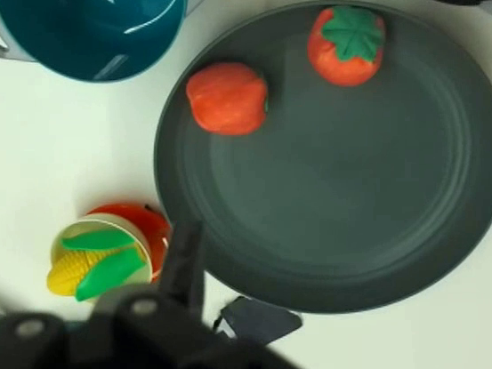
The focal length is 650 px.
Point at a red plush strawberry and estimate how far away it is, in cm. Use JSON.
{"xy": [349, 30], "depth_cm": 40.4}
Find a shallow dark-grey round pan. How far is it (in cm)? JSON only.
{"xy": [344, 202], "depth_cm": 50.7}
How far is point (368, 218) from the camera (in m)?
0.511
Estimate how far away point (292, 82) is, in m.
0.467
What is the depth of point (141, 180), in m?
0.521
